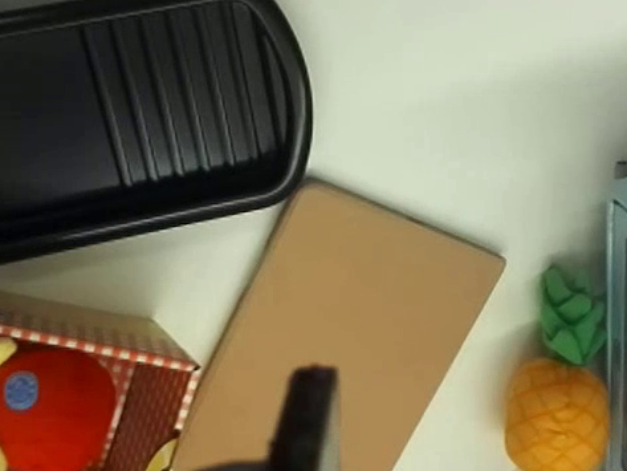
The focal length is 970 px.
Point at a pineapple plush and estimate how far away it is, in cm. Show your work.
Location: (558, 398)
Endpoints: (514, 374), (595, 374)
Size in pixels = 595 - 514 = 81 px
Physical size ≈ 6.2 cm
Depth = focal length * physical size / size in pixels = 970 * 6.2 / 81 = 74.2 cm
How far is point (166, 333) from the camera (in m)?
0.684
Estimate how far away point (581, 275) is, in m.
0.785
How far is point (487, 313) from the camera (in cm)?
77.7
